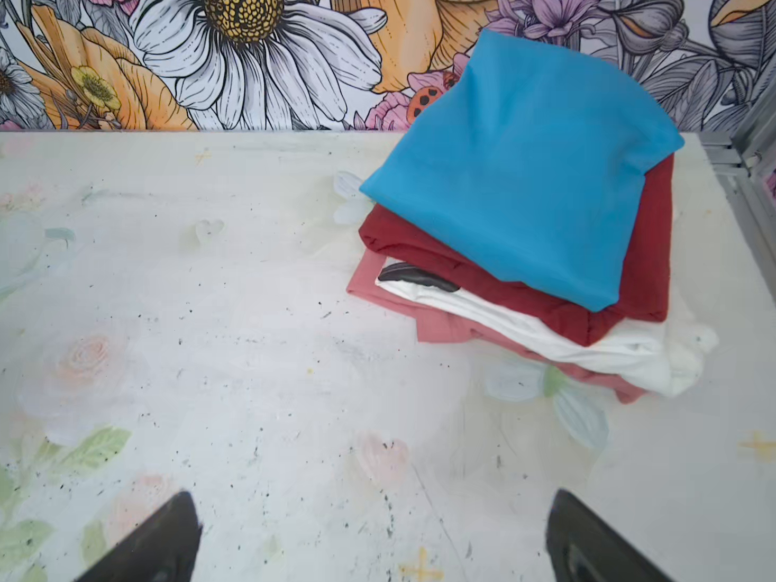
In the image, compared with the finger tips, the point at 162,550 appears lower.
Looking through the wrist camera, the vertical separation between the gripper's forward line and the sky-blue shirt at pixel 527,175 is 2.1 in up.
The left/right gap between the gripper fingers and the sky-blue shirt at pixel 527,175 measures 4.5 in to the right.
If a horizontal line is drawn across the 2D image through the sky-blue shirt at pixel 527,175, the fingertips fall below it.
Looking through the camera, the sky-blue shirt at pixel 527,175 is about 9.8 in away.
